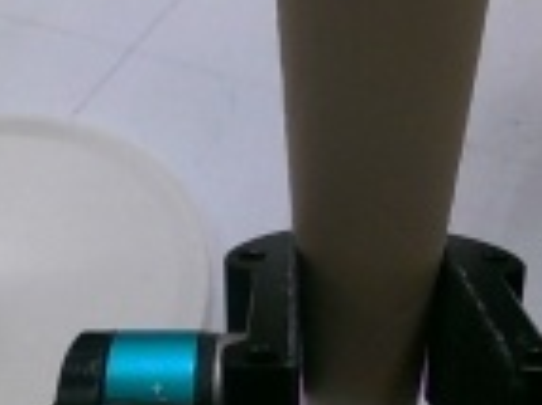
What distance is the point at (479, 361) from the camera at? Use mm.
approximately 80 mm
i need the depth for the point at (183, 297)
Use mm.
approximately 325 mm
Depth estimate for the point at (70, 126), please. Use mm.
approximately 391 mm
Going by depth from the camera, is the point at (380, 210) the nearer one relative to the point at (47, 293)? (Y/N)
Y
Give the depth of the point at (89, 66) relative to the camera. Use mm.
approximately 444 mm
